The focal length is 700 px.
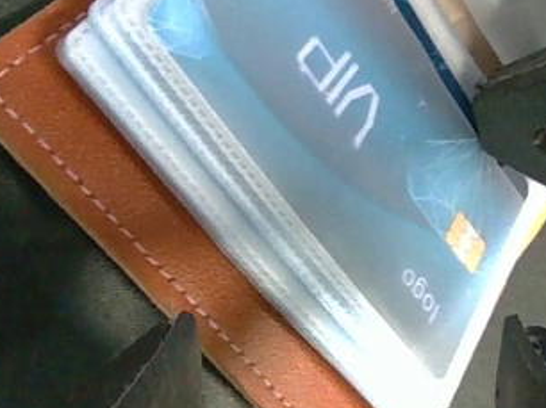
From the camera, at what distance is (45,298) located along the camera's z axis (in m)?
0.113

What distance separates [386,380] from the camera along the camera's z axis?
13.6cm

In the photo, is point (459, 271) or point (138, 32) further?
point (459, 271)

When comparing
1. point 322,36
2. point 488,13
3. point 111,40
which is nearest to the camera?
point 111,40

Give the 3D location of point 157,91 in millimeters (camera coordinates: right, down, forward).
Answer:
(-19, -18, 113)

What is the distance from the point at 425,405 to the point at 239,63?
0.075 m

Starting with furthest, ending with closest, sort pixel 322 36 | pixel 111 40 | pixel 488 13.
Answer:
pixel 488 13 > pixel 322 36 > pixel 111 40

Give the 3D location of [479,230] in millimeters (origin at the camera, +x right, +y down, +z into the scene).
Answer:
(45, 6, 157)

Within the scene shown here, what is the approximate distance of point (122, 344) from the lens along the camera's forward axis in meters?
0.120

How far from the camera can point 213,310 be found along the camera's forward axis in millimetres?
124

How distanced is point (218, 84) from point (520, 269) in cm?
9.5

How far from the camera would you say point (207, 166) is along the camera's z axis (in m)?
0.118

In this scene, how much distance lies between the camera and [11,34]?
0.108 meters

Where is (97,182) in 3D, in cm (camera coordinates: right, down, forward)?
(-2.8, -0.3, 11.4)

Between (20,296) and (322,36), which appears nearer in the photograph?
(20,296)

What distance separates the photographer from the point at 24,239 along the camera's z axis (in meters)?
0.111

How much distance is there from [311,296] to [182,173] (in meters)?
0.033

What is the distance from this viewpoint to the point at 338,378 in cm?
13.8

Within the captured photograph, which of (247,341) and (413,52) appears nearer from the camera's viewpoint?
(247,341)

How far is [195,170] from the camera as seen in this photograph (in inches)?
4.61

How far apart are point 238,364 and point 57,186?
43 millimetres

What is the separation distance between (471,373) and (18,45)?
0.116 metres

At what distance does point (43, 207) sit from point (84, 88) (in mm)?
19
